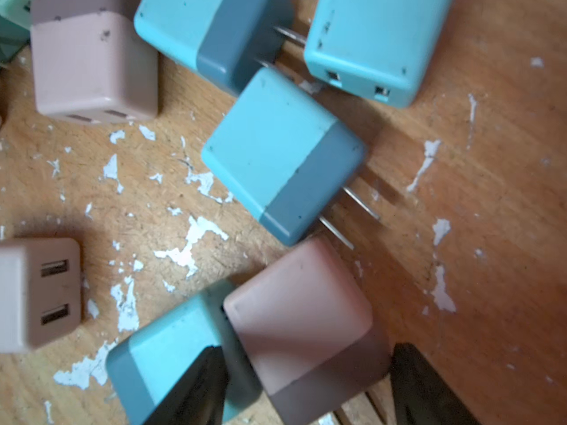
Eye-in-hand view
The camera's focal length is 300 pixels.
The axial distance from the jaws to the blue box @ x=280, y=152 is 30 millimeters.
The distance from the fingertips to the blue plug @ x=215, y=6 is 114 millimeters.
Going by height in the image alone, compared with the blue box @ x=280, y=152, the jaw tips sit lower.
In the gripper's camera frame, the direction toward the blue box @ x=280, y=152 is up.
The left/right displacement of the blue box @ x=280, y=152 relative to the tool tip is 10 millimeters to the left.
